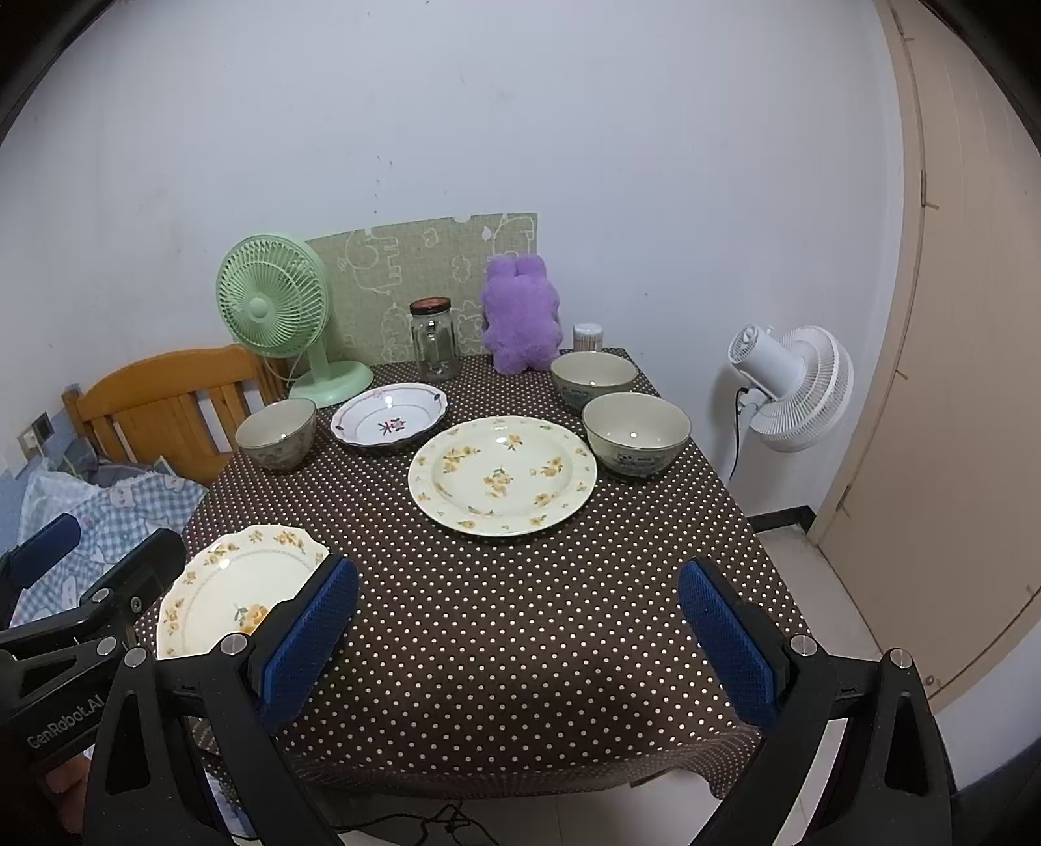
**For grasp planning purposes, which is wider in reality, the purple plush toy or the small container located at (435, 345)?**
purple plush toy

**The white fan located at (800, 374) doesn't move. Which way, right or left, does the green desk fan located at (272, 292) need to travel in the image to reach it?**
right

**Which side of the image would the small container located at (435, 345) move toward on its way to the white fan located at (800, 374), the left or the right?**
right

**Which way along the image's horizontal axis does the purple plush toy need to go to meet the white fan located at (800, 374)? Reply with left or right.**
right

